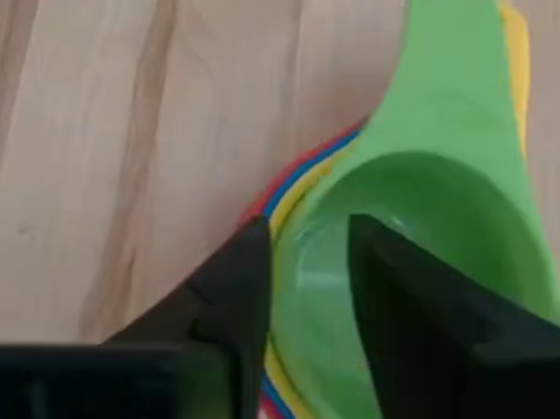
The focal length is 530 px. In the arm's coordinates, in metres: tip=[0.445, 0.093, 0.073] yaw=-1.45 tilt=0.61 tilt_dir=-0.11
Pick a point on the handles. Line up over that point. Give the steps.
Handles: pixel (305, 233)
Where the gripper would land: (301, 236)
Gap right in the image ≈ 0.003 m
Gap up in the image ≈ 0.001 m
Image right, in the arm's axes = (cos(yaw), sin(yaw)) = (cos(-1.45), sin(-1.45)) = (0.121, -0.993)
Image up, in the arm's axes = (-sin(yaw), cos(yaw)) = (0.993, 0.121)
Move = gap right × image right + gap up × image up = 0.003 × (0.121, -0.993) + 0.001 × (0.993, 0.121) = (0.001, -0.003) m
Target = tip + move = (0.445, 0.093) + (0.001, -0.003) = (0.446, 0.090) m
Distance to move = √(0.001² + (-0.003)²) = 0.003 m
Lined up to begin with (within 0.02 m)? 0.003 < 0.02, so yes
